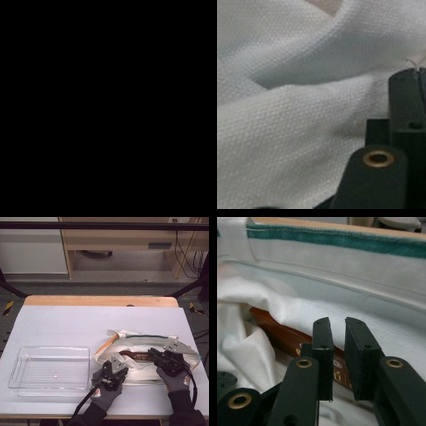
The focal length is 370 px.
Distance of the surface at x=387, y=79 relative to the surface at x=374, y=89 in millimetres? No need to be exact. 8 mm
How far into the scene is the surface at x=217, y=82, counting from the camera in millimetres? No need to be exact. 84 mm
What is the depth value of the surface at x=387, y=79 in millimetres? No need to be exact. 106 mm
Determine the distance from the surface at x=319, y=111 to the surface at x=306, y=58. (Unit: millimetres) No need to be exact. 14 mm
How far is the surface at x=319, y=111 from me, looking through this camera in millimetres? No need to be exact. 91 mm
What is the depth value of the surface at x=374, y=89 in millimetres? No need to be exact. 101 mm
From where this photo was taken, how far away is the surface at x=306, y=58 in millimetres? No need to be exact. 95 mm
